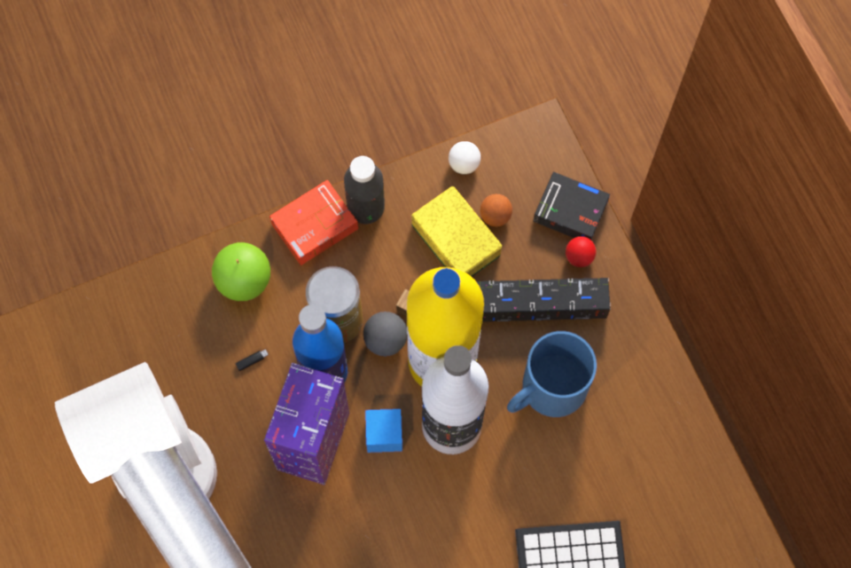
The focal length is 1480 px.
Question: Work out how far the ball at (495, 210) is from the sponge at (456, 233). [centimetres] A rough figure will do. Say it as you would aloud.
Answer: Six centimetres

Question: Work out how far the box at (314, 222) is from the spot at pixel (89, 328). [centimetres] A rough figure will do. Say it as you would aloud.
Answer: Thirty-two centimetres

Question: Work out how far the spot at pixel (599, 204) is from the spot at pixel (284, 462). [centimetres] A rough figure will do. Say it as you would aloud.
Answer: Fifty-four centimetres

Question: Work out how far the spot at pixel (58, 453) is from the spot at pixel (37, 442). [centimetres] A rough figure will do. Say it as you would aloud.
Answer: Three centimetres

Question: Work out how far the spot at pixel (282, 191) is from the spot at pixel (75, 161). [centimetres] A rough figure will do. Say it as you would aloud.
Answer: Thirty-nine centimetres

Question: Compute the depth of the ball at (495, 210) in camera coordinates. [centimetres] A rough figure will do. Say it as you would aloud.
Answer: One hundred ninety-four centimetres

